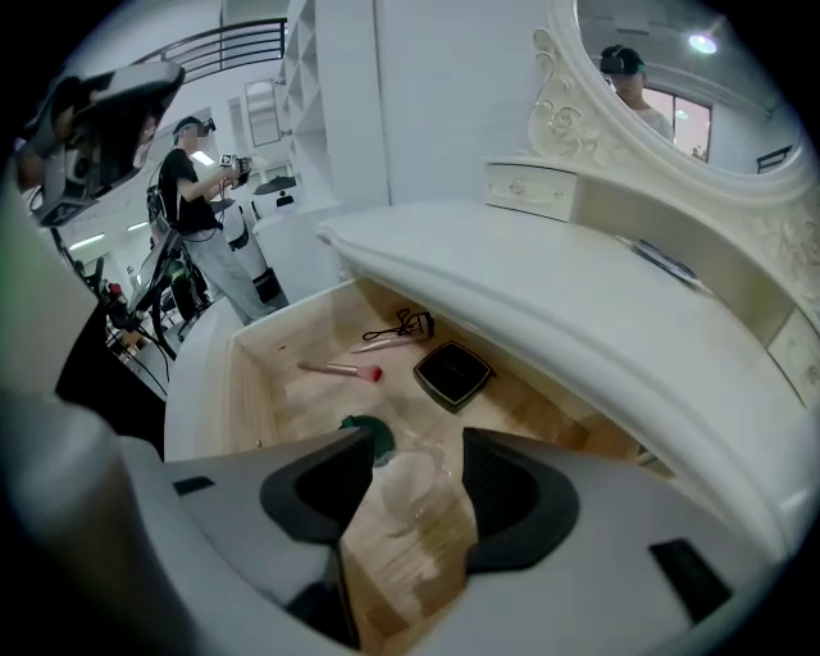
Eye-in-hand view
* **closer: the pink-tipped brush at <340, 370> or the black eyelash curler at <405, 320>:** the pink-tipped brush
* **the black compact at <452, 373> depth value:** 19.6 centimeters
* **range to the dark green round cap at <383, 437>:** 16.4 centimeters
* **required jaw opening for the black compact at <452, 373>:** 6.5 centimeters
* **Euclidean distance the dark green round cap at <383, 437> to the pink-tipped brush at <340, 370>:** 9.6 centimeters
